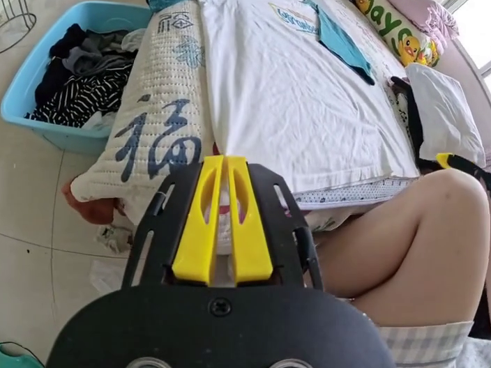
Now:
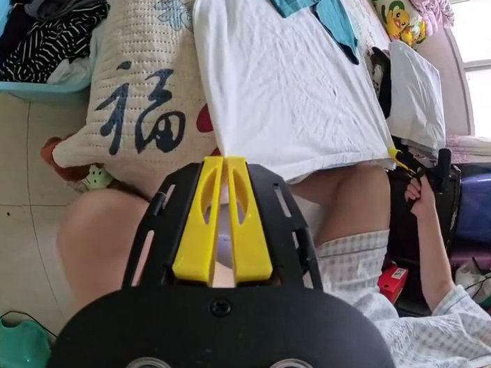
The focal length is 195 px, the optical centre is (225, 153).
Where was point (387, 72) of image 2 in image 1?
[410, 98]
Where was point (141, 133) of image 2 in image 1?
[154, 157]
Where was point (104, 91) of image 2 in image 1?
[125, 121]
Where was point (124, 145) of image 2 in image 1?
[136, 170]
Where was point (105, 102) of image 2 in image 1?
[124, 130]
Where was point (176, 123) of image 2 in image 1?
[191, 147]
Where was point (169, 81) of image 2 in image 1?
[185, 109]
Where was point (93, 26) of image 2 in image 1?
[124, 83]
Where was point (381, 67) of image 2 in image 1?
[403, 95]
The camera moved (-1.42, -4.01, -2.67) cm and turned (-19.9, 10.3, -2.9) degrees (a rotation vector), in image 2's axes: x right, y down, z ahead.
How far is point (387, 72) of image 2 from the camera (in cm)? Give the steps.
Match in image 1: (410, 98)
Lens distortion: too large to triangulate
Estimated depth ≈ 50.6 cm
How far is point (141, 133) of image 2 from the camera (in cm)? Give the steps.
Match in image 1: (154, 157)
Lens distortion: too large to triangulate
Estimated depth ≈ 18.6 cm
